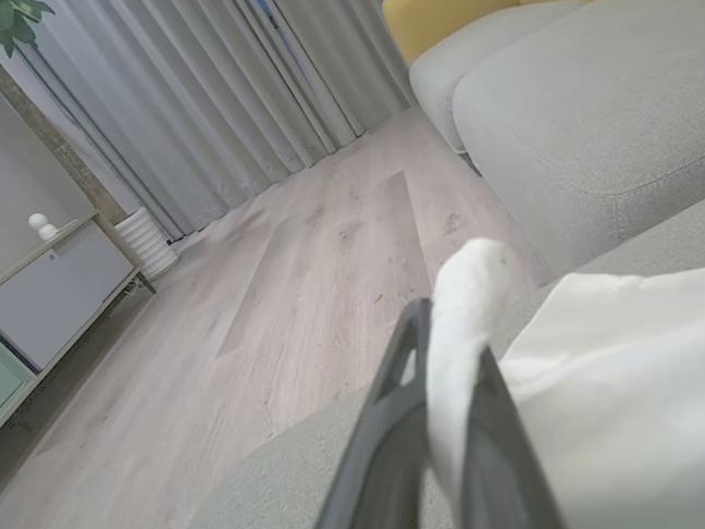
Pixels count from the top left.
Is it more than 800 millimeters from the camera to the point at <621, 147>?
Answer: no
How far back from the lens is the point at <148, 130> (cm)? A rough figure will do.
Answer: Roughly 364 centimeters from the viewpoint.
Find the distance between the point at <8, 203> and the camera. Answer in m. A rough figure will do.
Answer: Close to 2.79 meters.
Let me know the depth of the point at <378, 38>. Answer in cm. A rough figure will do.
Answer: The point at <378, 38> sits about 337 centimeters away.
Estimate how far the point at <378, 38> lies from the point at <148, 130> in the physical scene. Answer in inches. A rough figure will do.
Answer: 62 inches or so.
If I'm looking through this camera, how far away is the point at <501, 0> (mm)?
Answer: 2402 millimeters.
